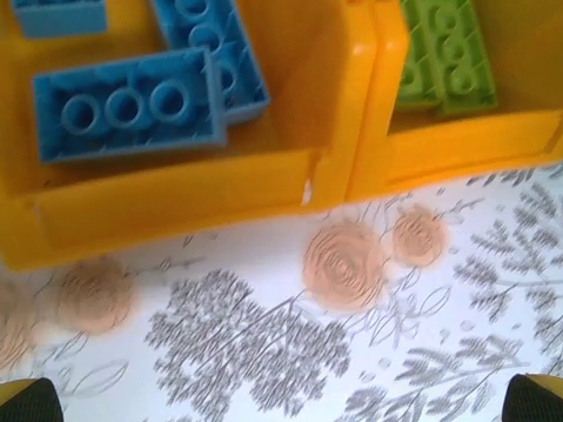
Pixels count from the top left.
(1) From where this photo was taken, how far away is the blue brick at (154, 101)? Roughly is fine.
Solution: 15 cm
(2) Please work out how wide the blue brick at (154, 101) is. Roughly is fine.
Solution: 3 cm
